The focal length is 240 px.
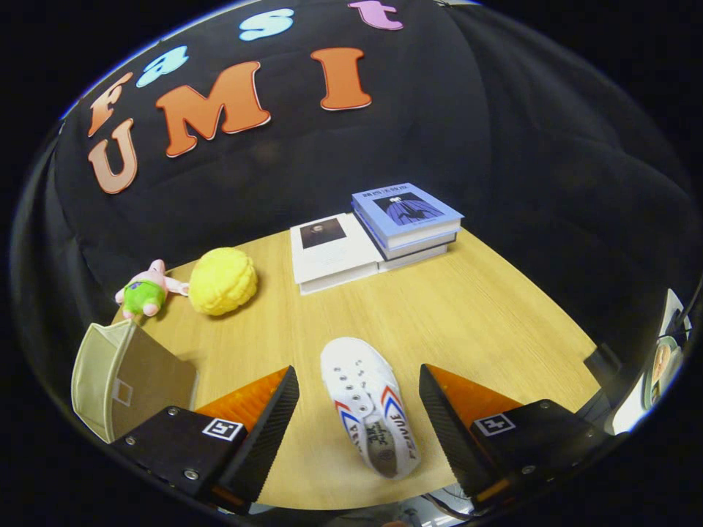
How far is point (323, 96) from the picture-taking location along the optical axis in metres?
0.537

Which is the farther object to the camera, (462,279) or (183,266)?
(183,266)

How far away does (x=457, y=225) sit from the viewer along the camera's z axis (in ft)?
1.347

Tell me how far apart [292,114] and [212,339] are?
0.692 meters

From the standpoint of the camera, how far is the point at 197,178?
23.69 inches

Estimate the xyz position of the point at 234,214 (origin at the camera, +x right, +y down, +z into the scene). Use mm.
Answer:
(-383, -186, 711)

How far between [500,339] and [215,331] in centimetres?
48.8

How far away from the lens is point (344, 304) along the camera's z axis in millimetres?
398

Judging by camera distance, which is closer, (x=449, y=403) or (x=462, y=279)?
(x=449, y=403)

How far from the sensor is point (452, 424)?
0.072 meters

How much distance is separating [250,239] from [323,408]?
68.6 cm

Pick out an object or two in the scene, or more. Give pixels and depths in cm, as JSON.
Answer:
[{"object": "white shoe", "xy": [371, 417], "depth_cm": 18.9}, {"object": "tabletop", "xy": [483, 314], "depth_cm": 31.4}]

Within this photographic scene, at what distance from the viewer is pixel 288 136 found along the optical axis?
0.600m

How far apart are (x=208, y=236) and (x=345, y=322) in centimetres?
65.0

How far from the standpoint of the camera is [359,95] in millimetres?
552

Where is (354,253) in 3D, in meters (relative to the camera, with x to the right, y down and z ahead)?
(0.005, -0.023, 0.475)

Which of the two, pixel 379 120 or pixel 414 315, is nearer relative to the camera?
pixel 414 315

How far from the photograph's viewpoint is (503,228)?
31.32 inches
